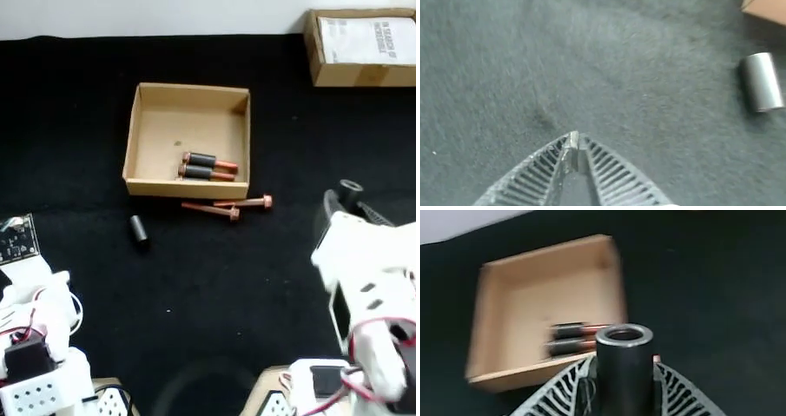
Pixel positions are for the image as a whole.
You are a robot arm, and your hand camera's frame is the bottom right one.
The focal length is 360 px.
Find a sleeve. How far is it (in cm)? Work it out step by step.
Position in the image: (625, 399)
Endpoints: (597, 385), (654, 383)
Apparent size = sqrt((654 - 597)**2 + (385 - 383)**2) = 57 px
Physical size ~ 2.0 cm
Depth = focal length * physical size / apparent size = 360 * 2.0 / 57 = 12.6 cm
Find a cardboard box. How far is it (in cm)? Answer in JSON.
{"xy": [532, 303], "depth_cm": 46.6}
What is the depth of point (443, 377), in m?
0.45
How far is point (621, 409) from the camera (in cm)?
12.2
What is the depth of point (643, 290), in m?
0.43
